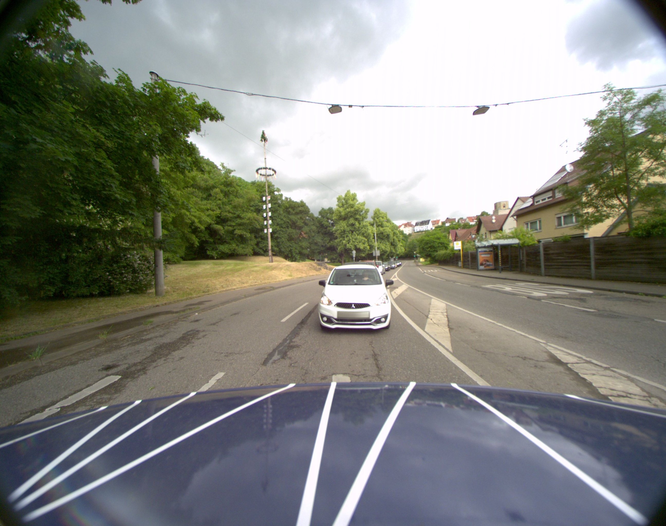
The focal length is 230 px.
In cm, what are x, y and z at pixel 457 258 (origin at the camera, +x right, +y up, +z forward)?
(1799, 101, 3423)

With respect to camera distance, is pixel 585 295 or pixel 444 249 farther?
pixel 444 249

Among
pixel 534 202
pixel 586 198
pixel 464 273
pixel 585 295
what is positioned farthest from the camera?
pixel 534 202

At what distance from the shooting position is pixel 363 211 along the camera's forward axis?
45200 millimetres

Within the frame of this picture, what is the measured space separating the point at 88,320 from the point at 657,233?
779 inches

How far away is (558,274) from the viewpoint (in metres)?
13.3

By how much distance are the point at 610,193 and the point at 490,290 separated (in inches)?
276

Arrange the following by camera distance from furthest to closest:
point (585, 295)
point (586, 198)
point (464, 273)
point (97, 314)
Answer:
point (464, 273)
point (586, 198)
point (585, 295)
point (97, 314)

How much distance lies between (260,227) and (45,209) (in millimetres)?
40864

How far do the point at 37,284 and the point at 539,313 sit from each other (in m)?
13.7

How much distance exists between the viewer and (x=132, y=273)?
11035mm

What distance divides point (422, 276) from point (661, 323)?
17.5 metres

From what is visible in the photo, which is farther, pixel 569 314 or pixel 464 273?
pixel 464 273

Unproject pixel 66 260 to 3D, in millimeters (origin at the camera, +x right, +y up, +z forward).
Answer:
(-7264, 132, 6343)

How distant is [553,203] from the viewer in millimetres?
24402

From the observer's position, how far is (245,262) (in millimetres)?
33566

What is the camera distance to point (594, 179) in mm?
10859

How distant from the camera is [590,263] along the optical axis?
1151 centimetres

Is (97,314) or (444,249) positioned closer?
(97,314)

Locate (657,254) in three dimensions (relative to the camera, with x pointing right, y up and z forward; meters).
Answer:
(12.34, 0.43, 8.94)

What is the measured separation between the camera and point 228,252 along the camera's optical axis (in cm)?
3720

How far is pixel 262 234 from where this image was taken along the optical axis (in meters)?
44.7

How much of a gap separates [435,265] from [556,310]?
36354 millimetres
